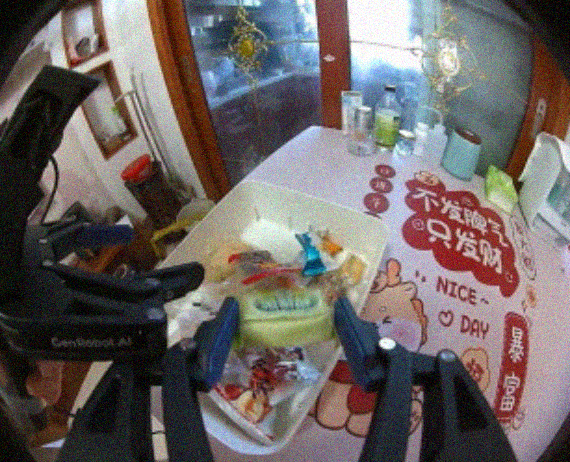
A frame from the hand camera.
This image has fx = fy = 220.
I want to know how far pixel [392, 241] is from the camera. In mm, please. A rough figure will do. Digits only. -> 348
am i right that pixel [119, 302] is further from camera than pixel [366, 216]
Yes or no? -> No
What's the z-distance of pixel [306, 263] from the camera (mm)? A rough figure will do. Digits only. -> 293
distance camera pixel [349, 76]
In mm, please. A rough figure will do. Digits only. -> 491
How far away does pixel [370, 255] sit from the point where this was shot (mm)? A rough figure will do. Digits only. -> 303
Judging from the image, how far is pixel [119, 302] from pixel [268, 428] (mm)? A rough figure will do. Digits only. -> 192
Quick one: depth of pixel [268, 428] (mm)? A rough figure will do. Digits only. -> 160
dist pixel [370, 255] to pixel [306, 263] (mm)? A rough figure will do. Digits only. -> 97
